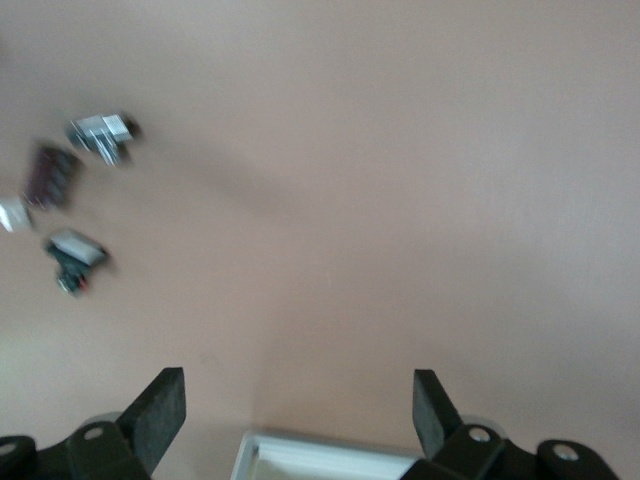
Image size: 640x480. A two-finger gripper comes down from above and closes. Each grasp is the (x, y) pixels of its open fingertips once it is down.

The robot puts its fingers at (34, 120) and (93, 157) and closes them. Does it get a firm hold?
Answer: No

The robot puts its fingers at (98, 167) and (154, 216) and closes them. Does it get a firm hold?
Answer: No

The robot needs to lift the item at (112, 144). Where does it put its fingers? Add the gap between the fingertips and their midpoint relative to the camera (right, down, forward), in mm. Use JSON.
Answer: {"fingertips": [[76, 115], [137, 152]], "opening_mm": 67, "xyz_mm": [-211, -108, 376]}

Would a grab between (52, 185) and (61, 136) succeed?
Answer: No

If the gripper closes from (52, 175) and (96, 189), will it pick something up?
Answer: No

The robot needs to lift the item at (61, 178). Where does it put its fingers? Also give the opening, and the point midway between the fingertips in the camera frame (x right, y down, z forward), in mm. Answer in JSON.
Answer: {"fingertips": [[29, 161], [84, 175]], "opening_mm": 59, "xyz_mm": [-270, -77, 390]}

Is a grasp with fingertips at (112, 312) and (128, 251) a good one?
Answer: No

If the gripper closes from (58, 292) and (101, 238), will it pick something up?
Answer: Yes

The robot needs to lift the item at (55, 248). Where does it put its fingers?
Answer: [[42, 241], [116, 276]]

